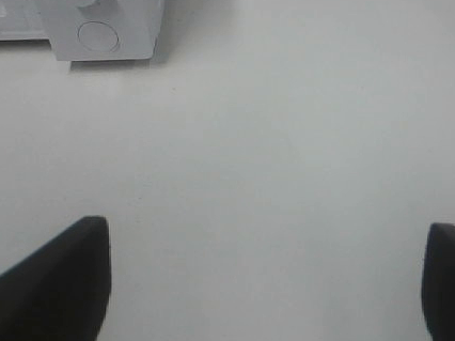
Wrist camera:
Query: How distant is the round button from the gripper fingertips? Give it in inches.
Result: 16.6
